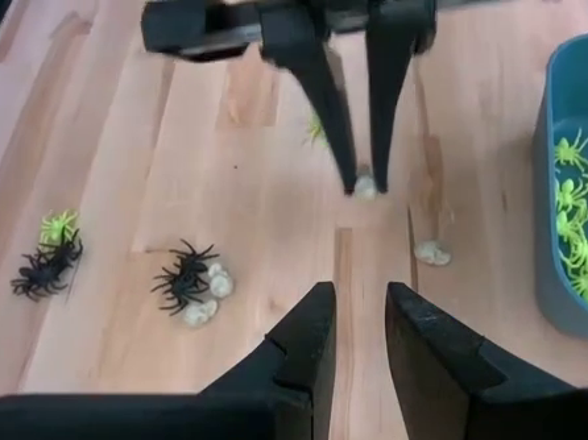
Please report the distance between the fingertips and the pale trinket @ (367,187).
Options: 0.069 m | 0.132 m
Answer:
0.132 m
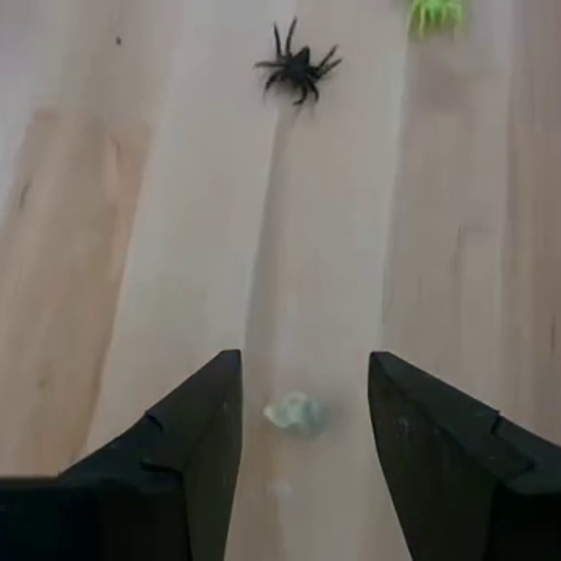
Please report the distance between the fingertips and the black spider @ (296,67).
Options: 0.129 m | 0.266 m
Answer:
0.129 m
